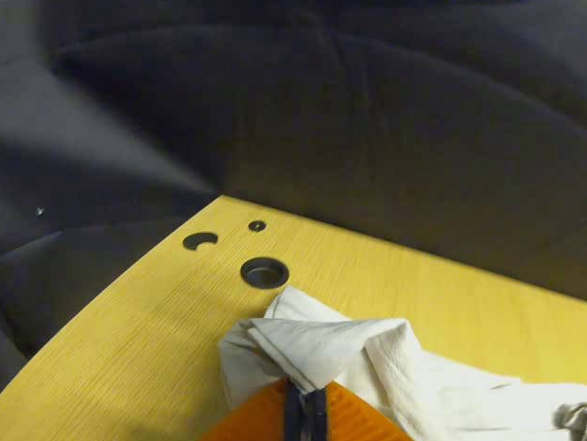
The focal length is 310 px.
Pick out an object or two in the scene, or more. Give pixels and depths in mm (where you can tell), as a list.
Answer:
- table (119, 357): 195 mm
- trousers (365, 357)

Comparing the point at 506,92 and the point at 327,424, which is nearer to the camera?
the point at 327,424

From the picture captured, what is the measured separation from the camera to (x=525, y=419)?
143mm

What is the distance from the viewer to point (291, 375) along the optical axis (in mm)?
123

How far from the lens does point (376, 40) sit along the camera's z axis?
0.20 m

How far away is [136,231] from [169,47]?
1.041 ft

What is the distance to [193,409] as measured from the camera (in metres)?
0.17

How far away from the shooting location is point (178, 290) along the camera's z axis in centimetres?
27.8

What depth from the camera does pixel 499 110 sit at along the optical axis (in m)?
0.20

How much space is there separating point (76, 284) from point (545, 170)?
655 mm

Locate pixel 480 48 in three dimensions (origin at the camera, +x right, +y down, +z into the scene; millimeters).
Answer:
(143, -160, 168)

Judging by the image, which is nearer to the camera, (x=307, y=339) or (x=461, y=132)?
(x=307, y=339)

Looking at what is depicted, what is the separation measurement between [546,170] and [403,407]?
0.883 ft

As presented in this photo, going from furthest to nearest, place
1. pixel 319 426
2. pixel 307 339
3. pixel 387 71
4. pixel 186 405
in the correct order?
pixel 387 71 > pixel 186 405 > pixel 307 339 > pixel 319 426

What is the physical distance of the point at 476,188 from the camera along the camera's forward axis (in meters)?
0.27

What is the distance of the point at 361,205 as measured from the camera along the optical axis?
13.82 inches

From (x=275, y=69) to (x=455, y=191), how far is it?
0.23 m

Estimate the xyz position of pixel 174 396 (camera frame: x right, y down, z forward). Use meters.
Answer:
(-0.090, 0.143, 0.174)
